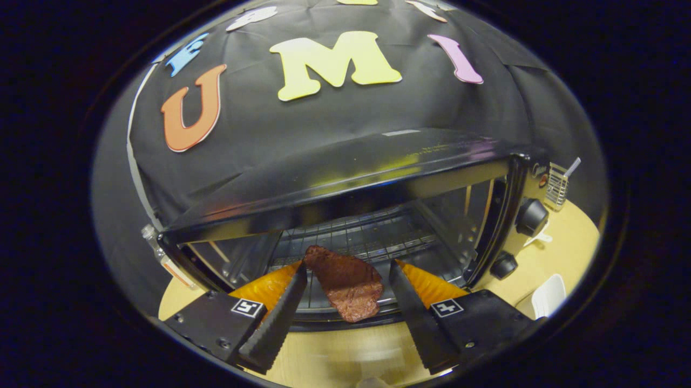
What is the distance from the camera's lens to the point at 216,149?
0.365 m

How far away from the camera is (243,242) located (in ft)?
0.557

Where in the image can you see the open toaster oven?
[378,178]

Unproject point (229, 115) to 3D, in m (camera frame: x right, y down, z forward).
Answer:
(-0.338, -0.261, 0.342)

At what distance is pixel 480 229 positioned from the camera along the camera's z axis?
0.412 ft

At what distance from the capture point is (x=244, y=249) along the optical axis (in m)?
0.165

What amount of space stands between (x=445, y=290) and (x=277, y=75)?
587mm

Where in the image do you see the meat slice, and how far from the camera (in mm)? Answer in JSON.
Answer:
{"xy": [348, 285], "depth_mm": 146}

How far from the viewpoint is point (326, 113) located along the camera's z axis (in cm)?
39.3

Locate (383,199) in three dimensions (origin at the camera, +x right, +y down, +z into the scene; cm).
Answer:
(1.3, 0.1, 6.9)

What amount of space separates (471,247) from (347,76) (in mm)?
508

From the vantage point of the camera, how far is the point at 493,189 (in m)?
0.103

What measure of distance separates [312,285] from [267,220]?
150 millimetres

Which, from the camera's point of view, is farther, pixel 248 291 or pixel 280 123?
pixel 280 123

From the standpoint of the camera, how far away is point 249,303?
0.215ft

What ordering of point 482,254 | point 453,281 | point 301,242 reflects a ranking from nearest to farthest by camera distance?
point 482,254
point 453,281
point 301,242

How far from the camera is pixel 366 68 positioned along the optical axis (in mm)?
356

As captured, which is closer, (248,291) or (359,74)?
(248,291)
